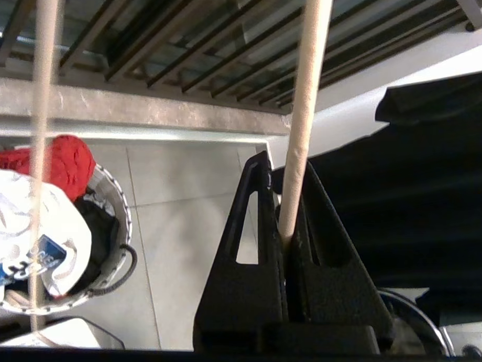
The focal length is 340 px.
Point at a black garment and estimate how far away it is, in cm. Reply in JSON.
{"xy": [440, 185], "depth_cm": 69.8}
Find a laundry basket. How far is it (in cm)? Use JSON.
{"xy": [105, 185], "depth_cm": 89.5}
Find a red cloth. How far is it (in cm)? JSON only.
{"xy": [72, 160], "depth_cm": 79.0}
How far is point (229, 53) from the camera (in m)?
0.978
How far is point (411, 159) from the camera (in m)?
0.726
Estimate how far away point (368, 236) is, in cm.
80.2
